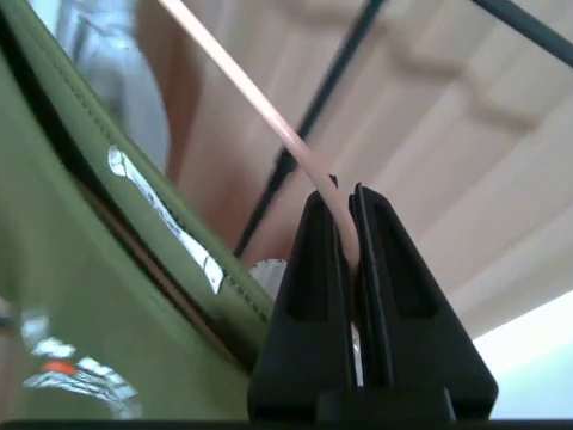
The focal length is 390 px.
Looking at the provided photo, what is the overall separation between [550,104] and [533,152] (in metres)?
0.111

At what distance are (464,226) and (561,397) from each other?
467 mm

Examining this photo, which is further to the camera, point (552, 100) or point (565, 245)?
point (565, 245)

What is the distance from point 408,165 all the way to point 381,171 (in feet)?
0.190

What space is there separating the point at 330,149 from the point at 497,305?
778mm

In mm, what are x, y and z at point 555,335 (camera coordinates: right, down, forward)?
(690, 308, 922)

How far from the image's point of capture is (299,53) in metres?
0.639

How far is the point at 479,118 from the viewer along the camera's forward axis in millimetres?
681

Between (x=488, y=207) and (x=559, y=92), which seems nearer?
(x=559, y=92)

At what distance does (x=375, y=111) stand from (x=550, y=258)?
2.123ft

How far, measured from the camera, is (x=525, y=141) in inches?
27.70

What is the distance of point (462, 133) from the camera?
27.86 inches

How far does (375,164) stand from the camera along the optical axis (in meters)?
0.791

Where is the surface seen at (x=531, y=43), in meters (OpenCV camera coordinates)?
(0.380, -0.266, 0.562)

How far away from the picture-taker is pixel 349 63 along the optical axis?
0.626 m

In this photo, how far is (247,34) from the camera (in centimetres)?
63.3

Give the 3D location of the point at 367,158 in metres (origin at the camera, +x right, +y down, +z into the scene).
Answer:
(0.167, -0.116, 0.783)

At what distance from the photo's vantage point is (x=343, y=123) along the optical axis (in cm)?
72.9

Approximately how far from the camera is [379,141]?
2.448 ft

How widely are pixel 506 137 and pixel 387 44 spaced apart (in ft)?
1.012

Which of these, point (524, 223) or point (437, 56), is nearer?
point (437, 56)
